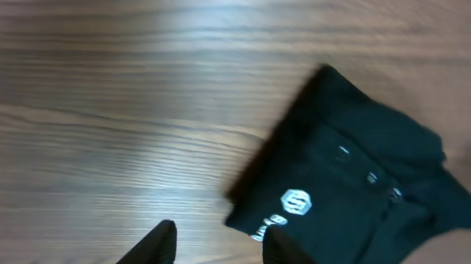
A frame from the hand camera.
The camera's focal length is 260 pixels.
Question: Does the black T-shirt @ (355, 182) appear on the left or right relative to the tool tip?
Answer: For alignment with the black T-shirt @ (355, 182), the direction of travel is right.

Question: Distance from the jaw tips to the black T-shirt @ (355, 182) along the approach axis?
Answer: The fingertips would draw level with the black T-shirt @ (355, 182) after a forward move of 12.6 cm.

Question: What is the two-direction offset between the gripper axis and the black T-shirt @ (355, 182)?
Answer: To center the black T-shirt @ (355, 182) on the tool axis, the gripper moves 12.5 cm to the right and 6.5 cm down.

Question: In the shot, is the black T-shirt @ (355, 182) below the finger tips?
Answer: No.

